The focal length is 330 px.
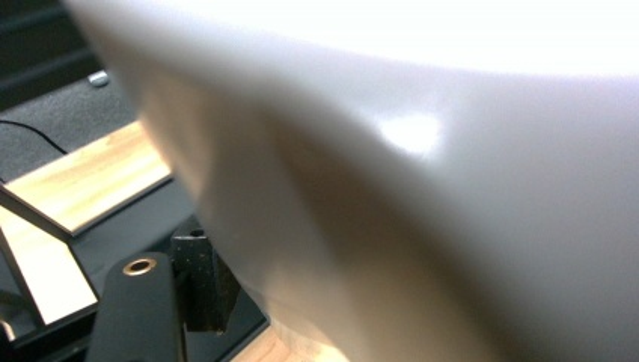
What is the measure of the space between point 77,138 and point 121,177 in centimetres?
127.1

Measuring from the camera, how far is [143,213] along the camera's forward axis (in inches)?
14.09

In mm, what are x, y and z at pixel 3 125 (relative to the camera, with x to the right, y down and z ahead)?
(-1354, -238, 1394)

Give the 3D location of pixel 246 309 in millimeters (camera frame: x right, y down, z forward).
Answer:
(-69, 121, 307)

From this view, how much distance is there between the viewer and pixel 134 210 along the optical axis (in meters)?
0.360

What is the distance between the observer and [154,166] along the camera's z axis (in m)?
0.394

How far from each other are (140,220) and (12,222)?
133 mm

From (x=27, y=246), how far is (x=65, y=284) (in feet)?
0.212

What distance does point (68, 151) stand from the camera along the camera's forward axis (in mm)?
1327

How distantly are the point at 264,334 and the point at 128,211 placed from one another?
0.201 metres

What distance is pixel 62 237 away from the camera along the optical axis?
0.334 meters

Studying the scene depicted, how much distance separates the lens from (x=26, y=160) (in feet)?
4.284

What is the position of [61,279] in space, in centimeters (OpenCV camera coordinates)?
(-25.2, 9.6, 31.6)

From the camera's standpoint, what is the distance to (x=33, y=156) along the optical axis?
1.320 m

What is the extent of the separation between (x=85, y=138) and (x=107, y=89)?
29.0 cm

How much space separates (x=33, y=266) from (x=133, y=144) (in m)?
0.166

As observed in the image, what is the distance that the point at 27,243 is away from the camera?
1.095 ft

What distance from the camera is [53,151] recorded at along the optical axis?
133.7cm
